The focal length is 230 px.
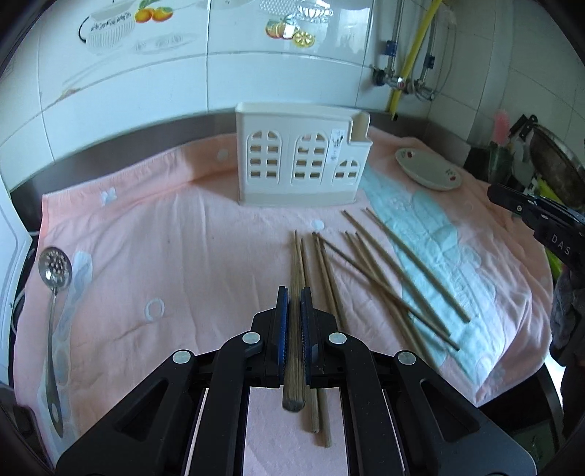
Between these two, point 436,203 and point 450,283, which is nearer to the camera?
point 450,283

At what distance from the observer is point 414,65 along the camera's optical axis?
1.255 feet

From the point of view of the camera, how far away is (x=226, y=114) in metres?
0.334

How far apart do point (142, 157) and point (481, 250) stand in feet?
2.068

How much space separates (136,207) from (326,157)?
305mm

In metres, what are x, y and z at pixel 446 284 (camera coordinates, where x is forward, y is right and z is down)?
(0.258, 0.212, 0.067)

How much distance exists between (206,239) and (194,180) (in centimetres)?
14.9

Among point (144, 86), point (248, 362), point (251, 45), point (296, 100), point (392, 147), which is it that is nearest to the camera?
point (248, 362)

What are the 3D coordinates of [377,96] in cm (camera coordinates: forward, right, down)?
(45.5, 20.5, -34.8)

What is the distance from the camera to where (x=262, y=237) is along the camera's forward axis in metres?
0.287

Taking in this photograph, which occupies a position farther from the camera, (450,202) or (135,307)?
(450,202)

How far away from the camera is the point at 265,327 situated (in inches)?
3.50

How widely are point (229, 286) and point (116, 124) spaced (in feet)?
1.119

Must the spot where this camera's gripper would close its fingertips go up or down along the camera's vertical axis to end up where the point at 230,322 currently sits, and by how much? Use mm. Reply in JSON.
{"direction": "down", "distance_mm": 48}

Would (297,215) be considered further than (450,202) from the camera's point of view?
No

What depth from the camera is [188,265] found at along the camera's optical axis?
242mm

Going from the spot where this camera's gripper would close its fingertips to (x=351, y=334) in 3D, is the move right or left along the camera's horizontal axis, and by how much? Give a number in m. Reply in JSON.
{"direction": "right", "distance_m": 0.057}

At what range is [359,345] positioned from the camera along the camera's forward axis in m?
0.073

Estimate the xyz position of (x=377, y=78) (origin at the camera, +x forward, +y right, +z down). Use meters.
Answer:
(0.405, 0.194, -0.370)

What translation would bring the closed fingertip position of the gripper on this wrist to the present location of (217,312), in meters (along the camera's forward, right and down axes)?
(0.076, -0.077, 0.041)

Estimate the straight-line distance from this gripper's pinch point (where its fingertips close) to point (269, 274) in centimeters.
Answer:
12.1

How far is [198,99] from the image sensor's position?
0.309 metres

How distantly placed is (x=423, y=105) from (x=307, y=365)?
74.9 cm

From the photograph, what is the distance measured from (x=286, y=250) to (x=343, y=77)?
0.394 m

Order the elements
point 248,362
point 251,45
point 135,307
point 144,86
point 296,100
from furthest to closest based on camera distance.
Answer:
point 296,100 > point 251,45 > point 144,86 > point 135,307 > point 248,362

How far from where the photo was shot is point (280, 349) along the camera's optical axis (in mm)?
76

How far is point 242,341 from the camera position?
7.7 cm
